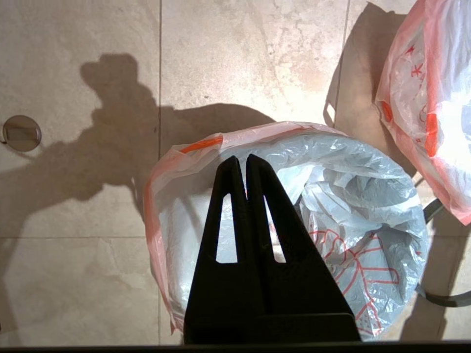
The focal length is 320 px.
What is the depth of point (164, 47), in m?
0.523
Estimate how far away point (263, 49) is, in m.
0.535
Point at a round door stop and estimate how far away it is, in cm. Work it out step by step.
Position in the image: (21, 129)
Opposite edges: (2, 133), (41, 133)
Apparent size = 41 - 2 = 39 px
Real size ≈ 6.3 cm
Distance = focal length × real size / apparent size = 320 × 6.3 / 39 = 51.7 cm
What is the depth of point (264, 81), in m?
0.544
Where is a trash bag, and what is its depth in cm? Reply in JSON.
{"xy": [354, 232], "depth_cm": 37.4}
